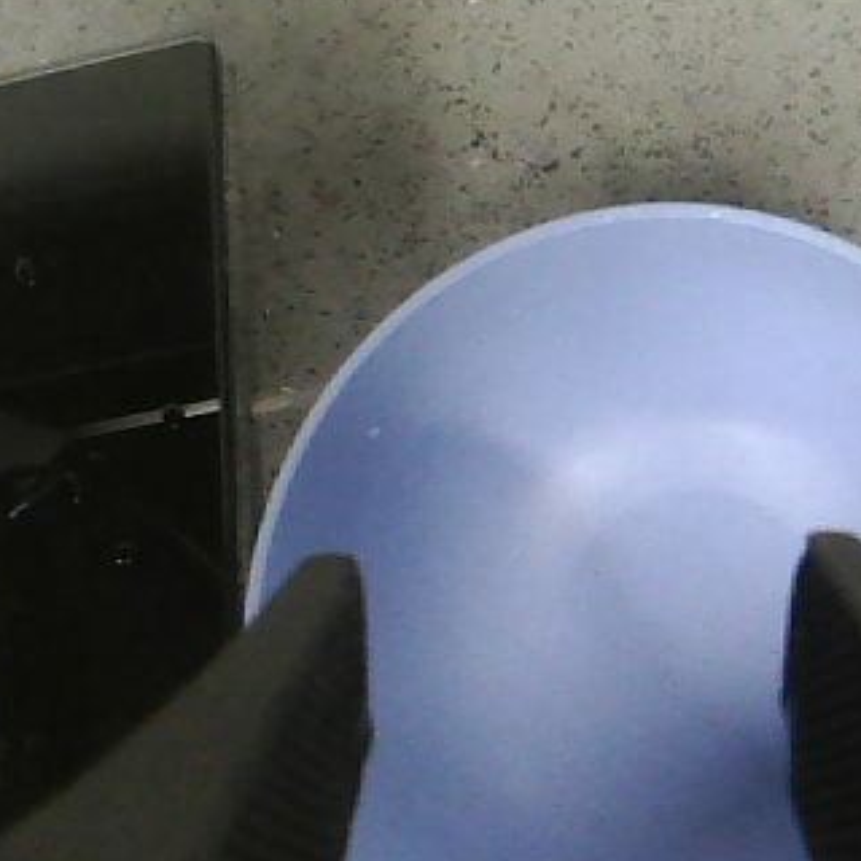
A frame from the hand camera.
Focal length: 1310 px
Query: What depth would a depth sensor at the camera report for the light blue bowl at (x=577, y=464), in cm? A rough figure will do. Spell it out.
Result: thirty centimetres
